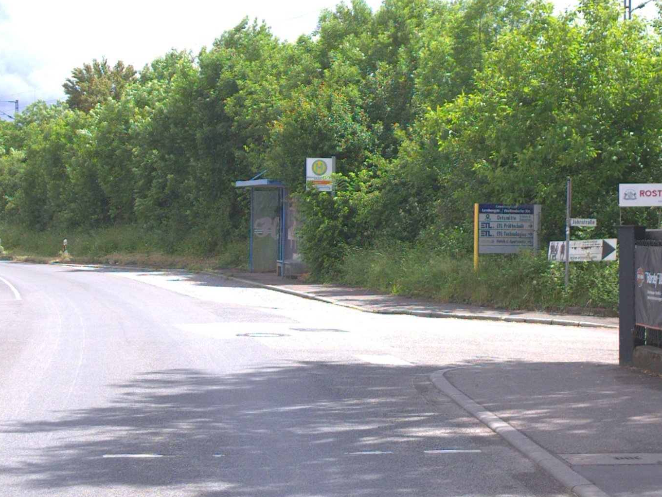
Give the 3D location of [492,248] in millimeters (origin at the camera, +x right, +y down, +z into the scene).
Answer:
(3477, 14, 35842)

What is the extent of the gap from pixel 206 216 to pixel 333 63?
18146mm

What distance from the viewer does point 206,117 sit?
205 feet

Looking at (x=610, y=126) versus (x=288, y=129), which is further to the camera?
(x=288, y=129)

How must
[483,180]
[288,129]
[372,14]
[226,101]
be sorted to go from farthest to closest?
[226,101], [288,129], [372,14], [483,180]

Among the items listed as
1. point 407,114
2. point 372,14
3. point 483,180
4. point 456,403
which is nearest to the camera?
point 456,403

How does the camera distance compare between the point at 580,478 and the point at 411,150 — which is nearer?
the point at 580,478

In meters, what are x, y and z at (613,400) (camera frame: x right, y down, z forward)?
(2.35, 1.25, 13.93)

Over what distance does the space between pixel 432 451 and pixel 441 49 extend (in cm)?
3129

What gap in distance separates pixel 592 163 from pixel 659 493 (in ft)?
89.0

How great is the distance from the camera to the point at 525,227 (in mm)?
36063

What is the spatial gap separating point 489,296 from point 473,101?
468 centimetres

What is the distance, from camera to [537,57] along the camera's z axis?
37.1m

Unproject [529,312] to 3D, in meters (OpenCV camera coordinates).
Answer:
(3.92, 1.26, 32.99)

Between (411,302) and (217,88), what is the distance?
90.7 feet

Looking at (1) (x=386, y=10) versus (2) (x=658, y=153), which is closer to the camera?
(2) (x=658, y=153)

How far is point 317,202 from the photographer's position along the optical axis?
45.5m

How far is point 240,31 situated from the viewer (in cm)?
6507

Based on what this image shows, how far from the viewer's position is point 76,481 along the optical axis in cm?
991

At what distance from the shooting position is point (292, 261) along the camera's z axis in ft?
163

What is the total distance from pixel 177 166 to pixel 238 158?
8.75 feet

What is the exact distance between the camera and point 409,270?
40087mm

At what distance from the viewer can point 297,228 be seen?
156ft
